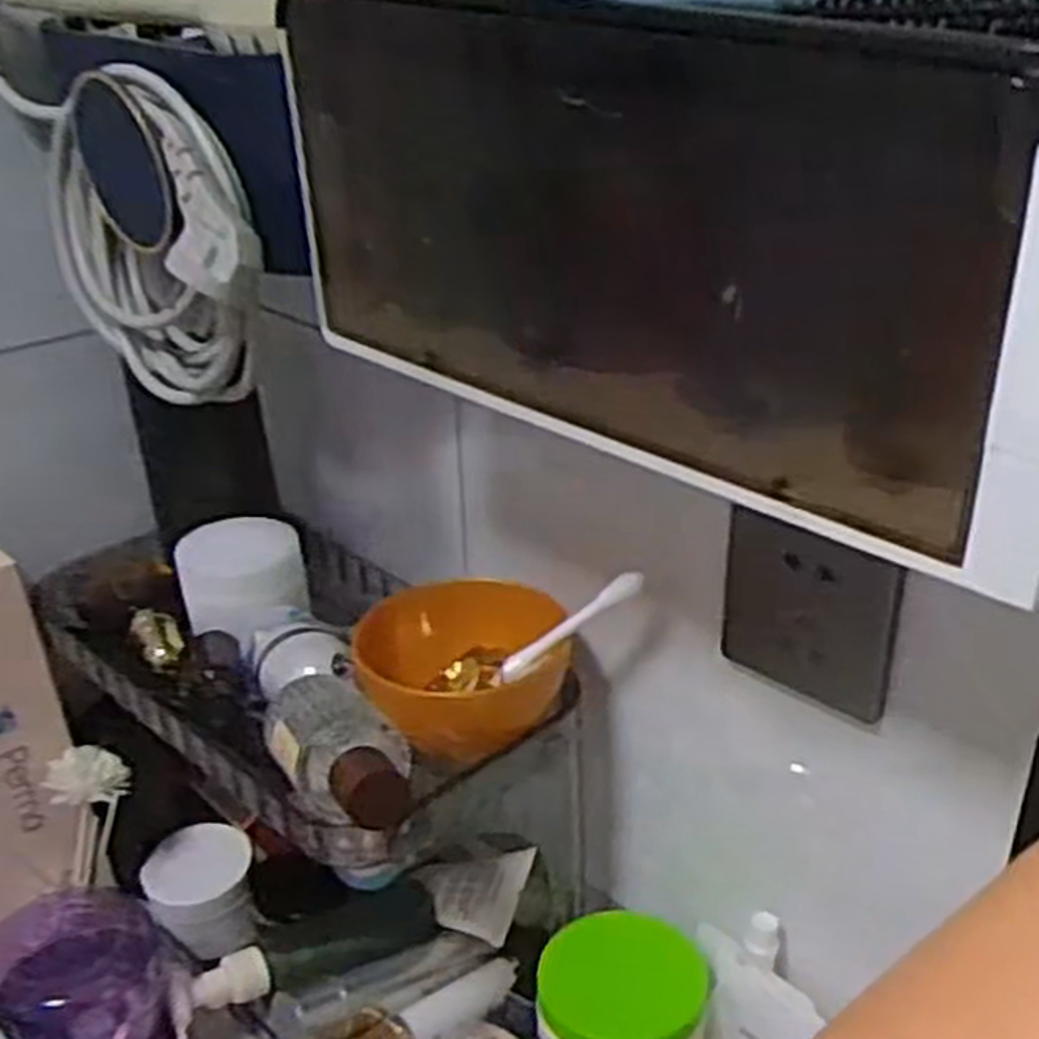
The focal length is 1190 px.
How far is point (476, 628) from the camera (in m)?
0.590
